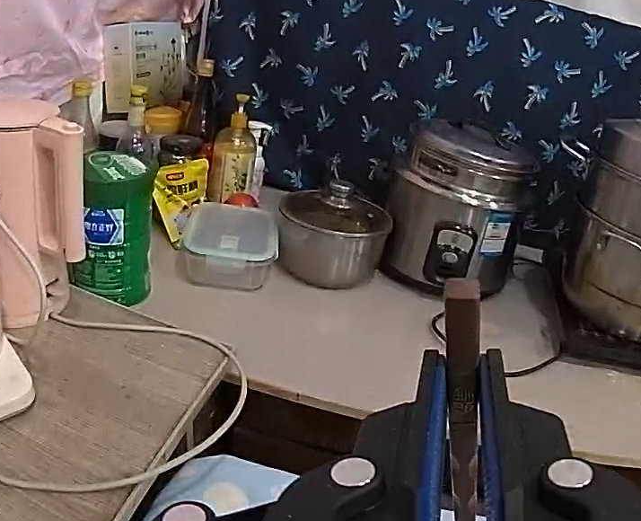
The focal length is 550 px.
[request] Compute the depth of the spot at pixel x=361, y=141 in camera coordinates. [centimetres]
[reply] 114.4 centimetres
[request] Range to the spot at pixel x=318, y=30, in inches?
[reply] 41.8 inches
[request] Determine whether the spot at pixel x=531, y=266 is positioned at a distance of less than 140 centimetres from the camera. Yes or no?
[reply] Yes
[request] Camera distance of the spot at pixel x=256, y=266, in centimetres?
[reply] 81.3 centimetres
